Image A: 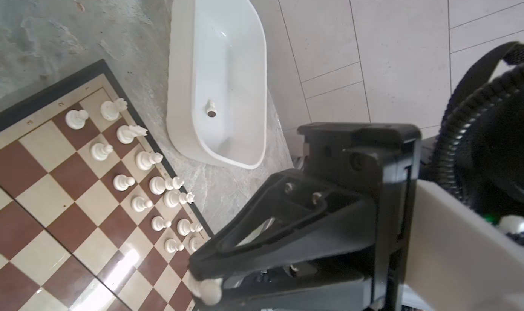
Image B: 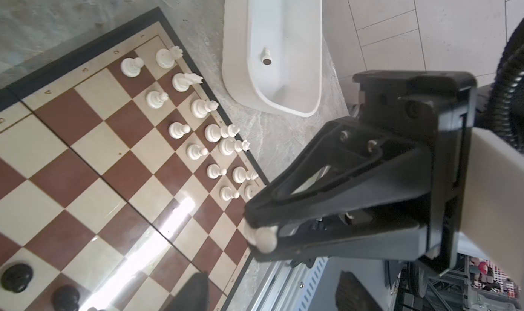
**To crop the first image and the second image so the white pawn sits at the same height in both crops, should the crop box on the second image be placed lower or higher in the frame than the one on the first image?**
Higher.

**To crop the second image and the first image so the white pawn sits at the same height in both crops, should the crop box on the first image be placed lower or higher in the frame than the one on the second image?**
Lower.

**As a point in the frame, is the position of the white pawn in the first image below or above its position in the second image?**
Below.

